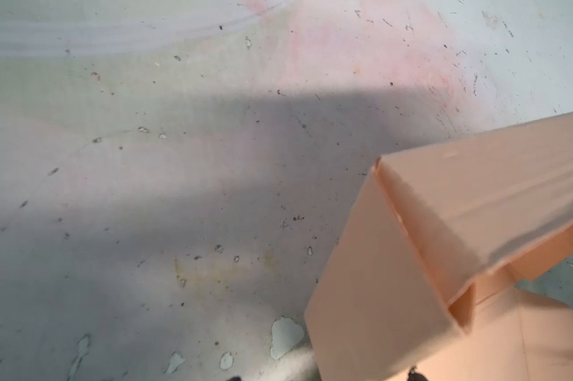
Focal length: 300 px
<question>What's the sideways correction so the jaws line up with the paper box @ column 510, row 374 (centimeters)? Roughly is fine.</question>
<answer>Looks like 13 centimeters right.</answer>
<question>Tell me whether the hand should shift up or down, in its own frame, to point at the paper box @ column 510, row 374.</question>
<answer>It's down.</answer>
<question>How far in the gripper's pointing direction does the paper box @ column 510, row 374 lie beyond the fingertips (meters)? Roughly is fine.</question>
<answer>About 0.08 meters along the axis.</answer>
